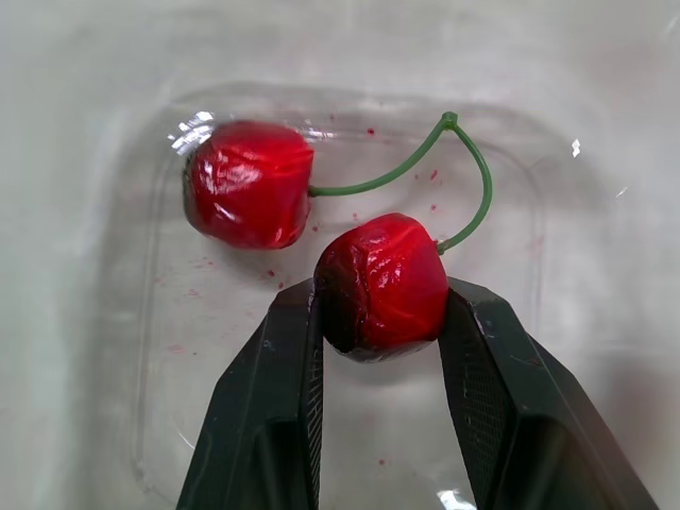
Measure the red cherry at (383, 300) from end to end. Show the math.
True size ≈ 2.7 cm
Opposite edges: (363, 224), (398, 354)
Size in pixels = √((398 - 363)² + (354 - 224)²) = 135 px
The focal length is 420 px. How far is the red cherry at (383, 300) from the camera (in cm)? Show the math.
Depth = focal length · true size / size in pixels = 420 · 2.7 / 135 = 8.4 cm
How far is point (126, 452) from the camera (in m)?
0.103
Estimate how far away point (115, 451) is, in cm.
10.3
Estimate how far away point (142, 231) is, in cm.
10.7
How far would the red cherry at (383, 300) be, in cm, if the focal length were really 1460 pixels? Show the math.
Depth = focal length · true size / size in pixels = 1460 · 2.7 / 135 = 29.2 cm
